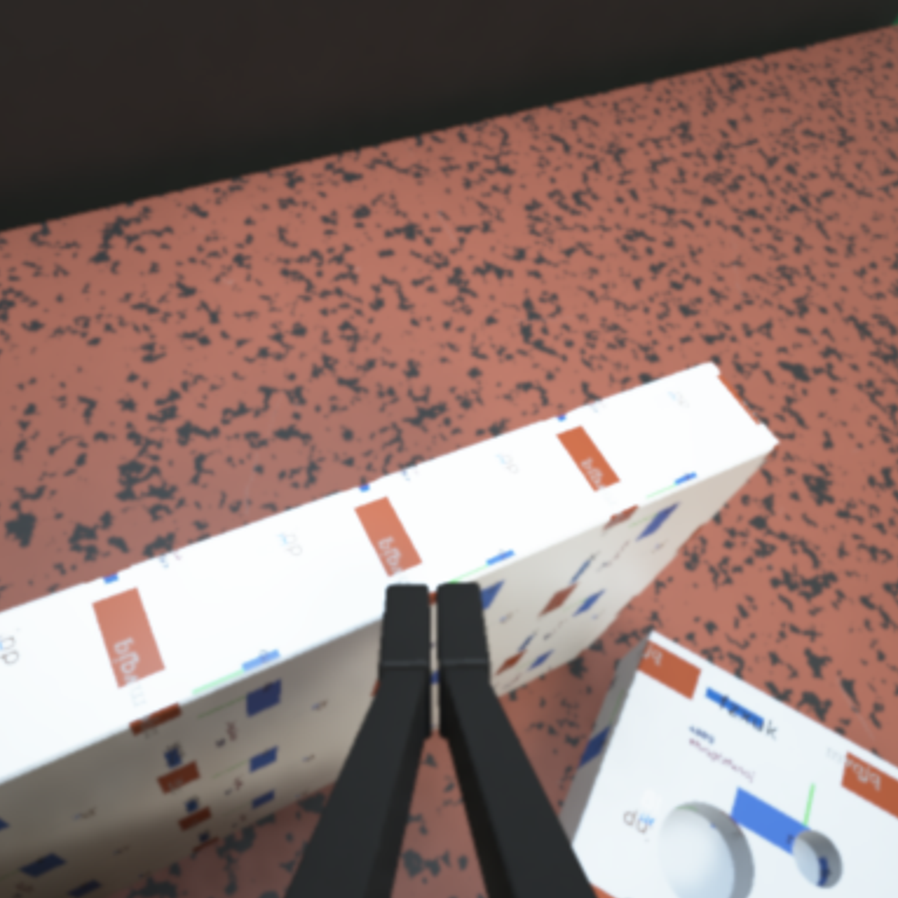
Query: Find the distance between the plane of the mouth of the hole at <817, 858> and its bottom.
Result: About 1.5cm.
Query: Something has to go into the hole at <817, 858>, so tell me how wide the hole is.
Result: About 2.0cm.
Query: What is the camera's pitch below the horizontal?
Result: About 54 deg.
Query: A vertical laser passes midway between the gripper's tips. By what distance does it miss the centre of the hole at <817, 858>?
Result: About 17.5cm.
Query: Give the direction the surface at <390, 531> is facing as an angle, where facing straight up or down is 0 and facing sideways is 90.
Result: About 0 deg.
